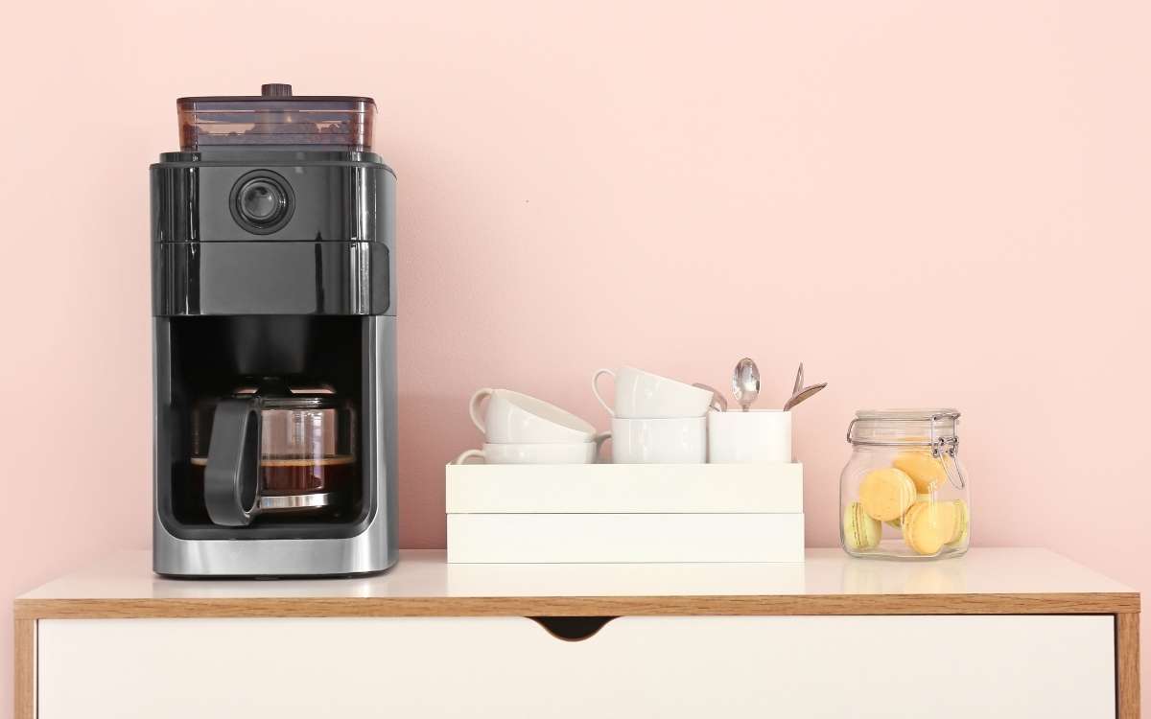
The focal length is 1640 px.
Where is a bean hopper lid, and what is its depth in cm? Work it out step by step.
Position in the image: (275, 121)
Edge pixels: (180, 121), (374, 119)
Size in the image = √((374 − 180)² + (121 − 119)²) = 194 px
Physical size ≈ 16.5 cm
Depth = focal length × physical size ÷ size in the image = 1640 × 16.5 ÷ 194 = 139.5 cm
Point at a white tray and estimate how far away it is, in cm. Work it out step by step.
Position in the image: (625, 487)
Edge pixels: (445, 490), (801, 487)
Size in the image = √((801 − 445)² + (490 − 487)²) = 356 px
Physical size ≈ 30.6 cm
Depth = focal length × physical size ÷ size in the image = 1640 × 30.6 ÷ 356 = 141.0 cm
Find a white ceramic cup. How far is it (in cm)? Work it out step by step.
Position in the image: (537, 453)
Edge pixels: (456, 458), (598, 450)
Size in the image = √((598 − 456)² + (458 − 450)²) = 142 px
Physical size ≈ 12.6 cm
Depth = focal length × physical size ÷ size in the image = 1640 × 12.6 ÷ 142 = 145.5 cm
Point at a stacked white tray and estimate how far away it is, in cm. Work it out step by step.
Position in the image: (625, 511)
Edge pixels: (449, 511), (801, 514)
Size in the image = √((801 − 449)² + (514 − 511)²) = 352 px
Physical size ≈ 30.3 cm
Depth = focal length × physical size ÷ size in the image = 1640 × 30.3 ÷ 352 = 141.2 cm
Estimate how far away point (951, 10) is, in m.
1.590
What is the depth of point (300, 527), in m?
1.369
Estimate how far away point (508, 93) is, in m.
1.598
